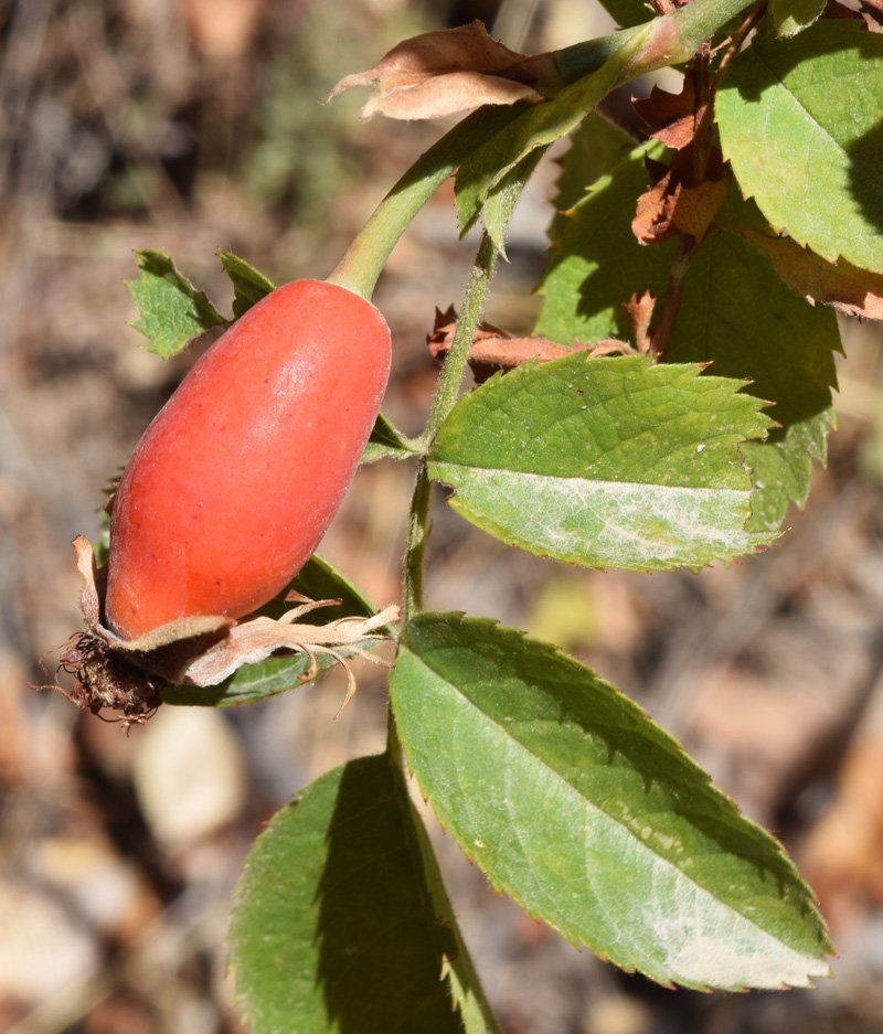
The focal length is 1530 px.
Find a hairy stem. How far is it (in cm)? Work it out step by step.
Location: (438, 418)
Edges: (402, 624), (485, 233)
Span in pixels = √((485 - 402)² + (624 - 233)²) = 400 px
Real span ≈ 2.1 cm
Distance = focal length × real span / span in pixels = 1530 × 2.1 / 400 = 8.0 cm
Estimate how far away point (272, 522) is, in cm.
6.9
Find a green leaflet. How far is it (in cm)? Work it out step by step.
Location: (597, 812)
Edges: (402, 650), (806, 984)
Span in pixels = √((806 - 402)² + (984 - 650)²) = 524 px
Real span ≈ 2.5 cm
Distance = focal length × real span / span in pixels = 1530 × 2.5 / 524 = 7.3 cm
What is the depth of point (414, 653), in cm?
8.0
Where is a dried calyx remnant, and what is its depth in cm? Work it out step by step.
Location: (197, 648)
Edges: (34, 688), (385, 635)
Span in pixels = √((385 - 34)² + (688 - 635)²) = 355 px
Real span ≈ 1.7 cm
Distance = focal length × real span / span in pixels = 1530 × 1.7 / 355 = 7.3 cm
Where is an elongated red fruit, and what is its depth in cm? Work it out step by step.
Location: (247, 459)
Edges: (128, 638), (357, 297)
Span in pixels = √((357 - 128)² + (638 - 297)²) = 411 px
Real span ≈ 1.9 cm
Distance = focal length × real span / span in pixels = 1530 × 1.9 / 411 = 7.1 cm
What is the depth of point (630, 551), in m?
0.074
